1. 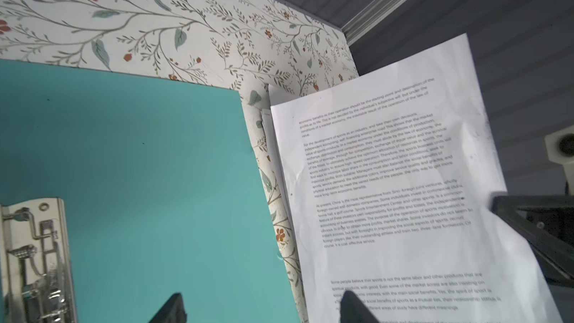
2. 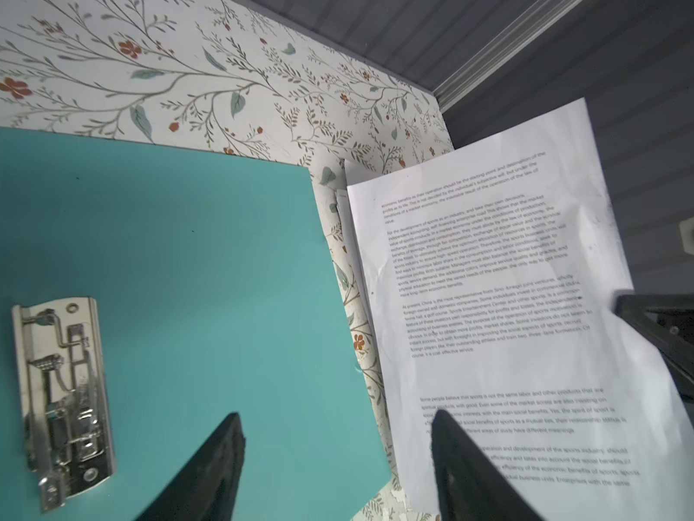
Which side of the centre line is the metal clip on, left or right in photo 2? Left.
